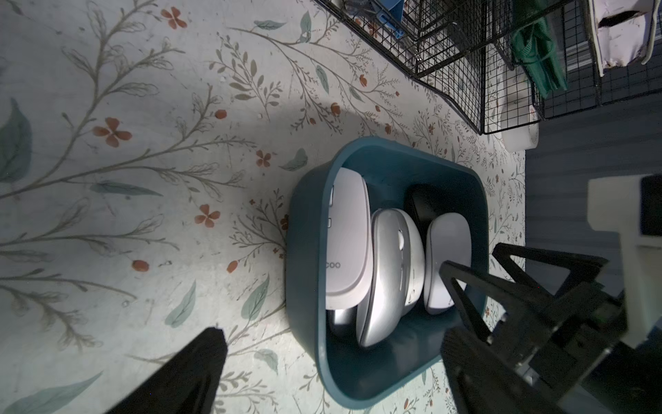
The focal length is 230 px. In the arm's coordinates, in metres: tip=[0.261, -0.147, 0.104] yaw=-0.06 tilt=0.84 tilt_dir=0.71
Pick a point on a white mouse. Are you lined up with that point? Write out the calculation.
White mouse: pixel (445, 250)
Spot straight below the gripper: (250, 289)
Offset right in the image ≈ 0.185 m
Offset up in the image ≈ 0.017 m
Image right, in the arm's axes = (cos(yaw), sin(yaw)) = (cos(-0.06), sin(-0.06)) = (0.998, -0.060)
Image up, in the arm's axes = (-sin(yaw), cos(yaw)) = (0.060, 0.998)
Move = offset right * image right + offset up * image up = 0.185 * (0.998, -0.060) + 0.017 * (0.060, 0.998) = (0.186, 0.006) m
New position = tip + move = (0.261, -0.147) + (0.186, 0.006) = (0.447, -0.141) m
Distance to move = sqrt(0.186^2 + 0.006^2) = 0.186 m
Lined up (within 0.02 m)? 0.186 >= 0.02, so no
